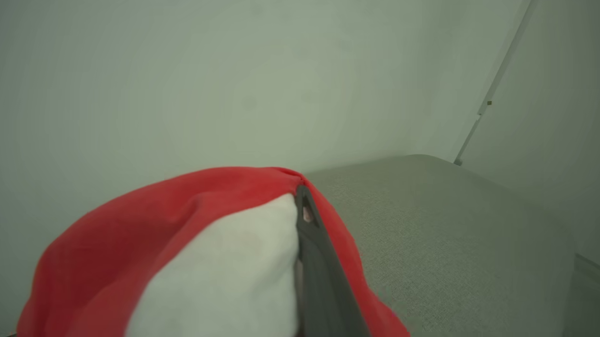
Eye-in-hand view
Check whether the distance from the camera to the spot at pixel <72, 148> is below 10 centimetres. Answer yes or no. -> no
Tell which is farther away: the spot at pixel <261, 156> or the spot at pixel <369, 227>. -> the spot at pixel <261, 156>
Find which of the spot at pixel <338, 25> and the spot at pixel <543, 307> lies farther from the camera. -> the spot at pixel <338, 25>
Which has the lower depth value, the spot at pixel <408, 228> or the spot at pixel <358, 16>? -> the spot at pixel <408, 228>
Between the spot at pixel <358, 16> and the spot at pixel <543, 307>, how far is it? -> about 53.9 centimetres
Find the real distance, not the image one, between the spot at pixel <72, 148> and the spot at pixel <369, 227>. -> about 46.0 centimetres
